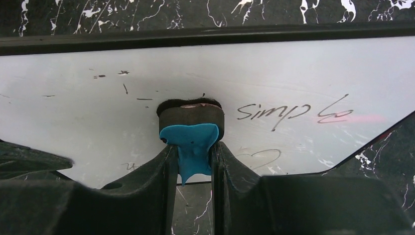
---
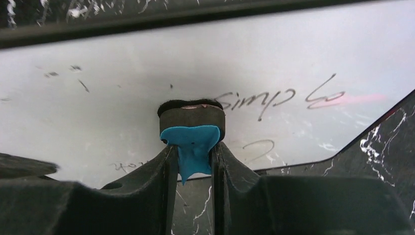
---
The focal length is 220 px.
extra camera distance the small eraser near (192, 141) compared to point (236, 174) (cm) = 3.8
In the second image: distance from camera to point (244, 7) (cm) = 8.7
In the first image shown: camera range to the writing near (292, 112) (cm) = 14.3
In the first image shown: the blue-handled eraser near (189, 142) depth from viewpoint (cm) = 12.7
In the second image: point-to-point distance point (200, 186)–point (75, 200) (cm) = 25.8
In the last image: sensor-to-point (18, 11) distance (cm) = 26.4
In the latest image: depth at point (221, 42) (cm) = 9.7
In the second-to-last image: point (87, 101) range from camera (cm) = 12.0
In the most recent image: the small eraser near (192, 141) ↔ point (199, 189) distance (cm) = 17.4
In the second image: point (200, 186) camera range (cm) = 27.9
